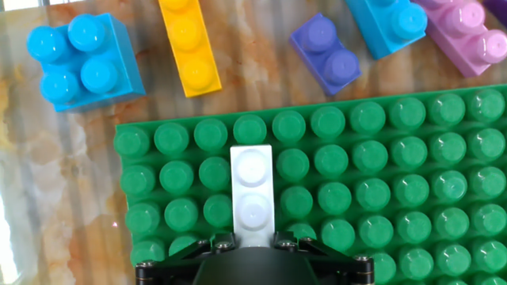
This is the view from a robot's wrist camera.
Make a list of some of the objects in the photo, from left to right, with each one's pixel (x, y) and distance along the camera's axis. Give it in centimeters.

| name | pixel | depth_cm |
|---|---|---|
| blue toy brick | [89, 62] | 26.1 |
| yellow toy brick | [188, 36] | 27.8 |
| blue toy brick | [334, 66] | 28.1 |
| blue toy brick | [387, 27] | 27.6 |
| green toy baseplate | [416, 183] | 29.2 |
| pink toy brick | [458, 28] | 28.5 |

